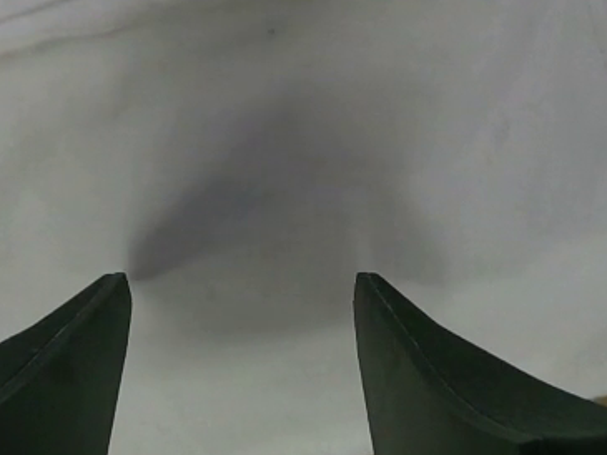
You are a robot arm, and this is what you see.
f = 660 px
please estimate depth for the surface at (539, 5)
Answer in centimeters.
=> Approximately 13.4 centimeters.
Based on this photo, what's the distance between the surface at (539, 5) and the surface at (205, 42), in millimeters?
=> Approximately 69 millimeters.
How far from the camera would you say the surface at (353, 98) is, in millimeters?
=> Approximately 142 millimeters.
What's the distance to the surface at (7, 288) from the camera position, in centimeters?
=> Approximately 16.1 centimeters.
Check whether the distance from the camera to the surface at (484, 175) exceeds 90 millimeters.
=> Yes.
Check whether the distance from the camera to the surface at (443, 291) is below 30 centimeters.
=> Yes.
